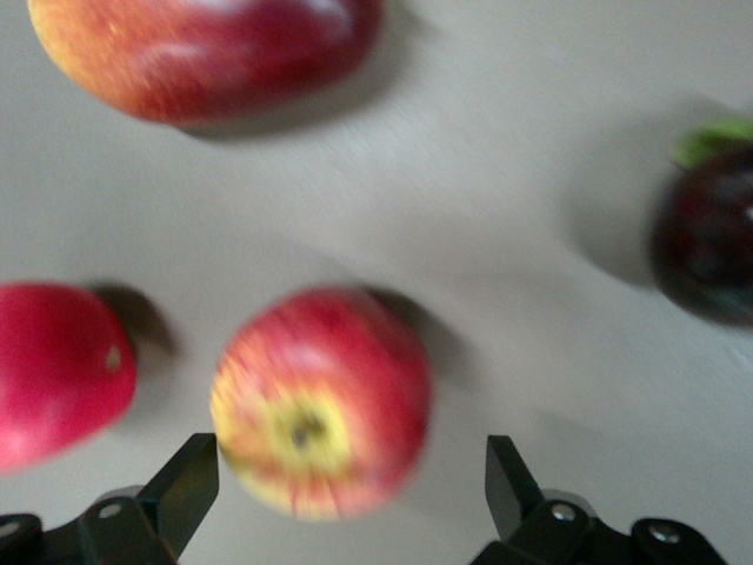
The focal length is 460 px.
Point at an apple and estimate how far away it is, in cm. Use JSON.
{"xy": [320, 404], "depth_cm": 13.3}
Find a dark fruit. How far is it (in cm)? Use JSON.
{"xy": [713, 228], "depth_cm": 12.0}
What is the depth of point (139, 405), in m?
0.225
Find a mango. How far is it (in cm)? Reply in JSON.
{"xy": [206, 54], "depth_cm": 12.9}
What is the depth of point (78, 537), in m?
0.099
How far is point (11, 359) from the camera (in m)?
0.158
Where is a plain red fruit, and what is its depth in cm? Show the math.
Position in the image: (59, 367)
Edge pixels: (68, 286), (68, 446)
Size in the image = 446 - 286 = 160 px
Real size: about 6.2 cm
Depth = focal length * real size / size in the image = 460 * 6.2 / 160 = 17.8 cm
